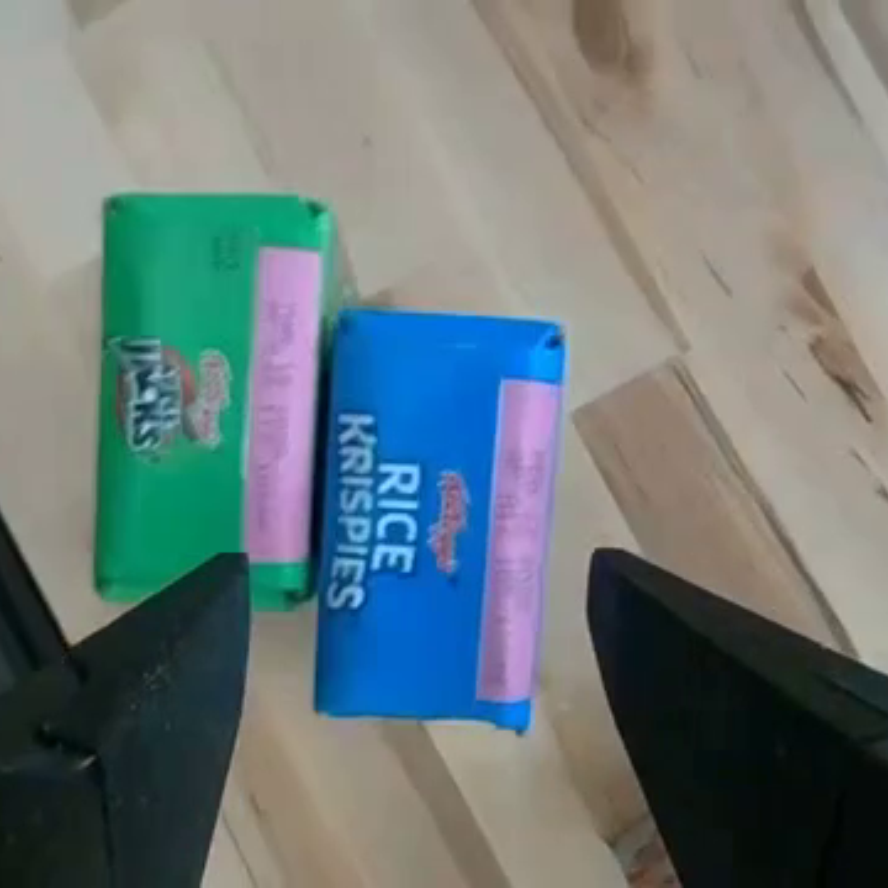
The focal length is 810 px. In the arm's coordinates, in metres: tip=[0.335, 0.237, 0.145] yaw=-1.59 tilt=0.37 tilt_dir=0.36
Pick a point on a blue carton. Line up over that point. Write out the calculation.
Blue carton: pixel (445, 408)
Spot straight below the gripper: (439, 551)
Error right in the image: about 0.002 m
Error up in the image: about 0.024 m
Image right, in the arm's axes = (cos(yaw), sin(yaw)) = (cos(-1.59), sin(-1.59)) = (-0.019, -1.000)
Image up, in the arm's axes = (-sin(yaw), cos(yaw)) = (1.000, -0.019)
Move = error right * image right + error up * image up = 0.002 * (-0.019, -1.000) + 0.024 * (1.000, -0.019) = (0.024, -0.002) m
New position = tip + move = (0.335, 0.237) + (0.024, -0.002) = (0.359, 0.235) m
Length of the move = sqrt(0.024^2 + (-0.002)^2) = 0.024 m
Already lined up (within 0.02 m)? 0.024 >= 0.02, so no
